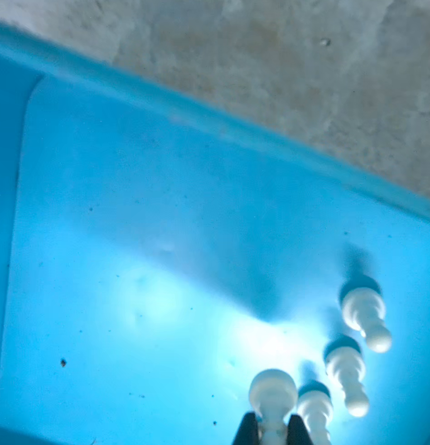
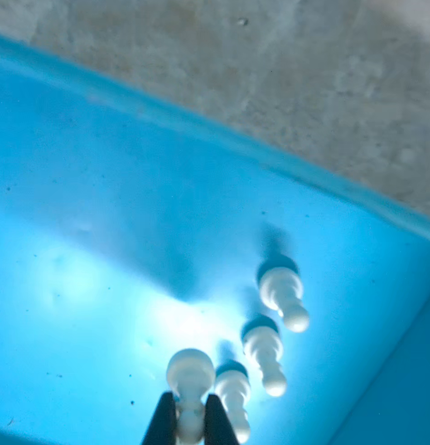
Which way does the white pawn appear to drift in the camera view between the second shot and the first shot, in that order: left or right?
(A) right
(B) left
A
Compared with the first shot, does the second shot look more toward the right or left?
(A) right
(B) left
A
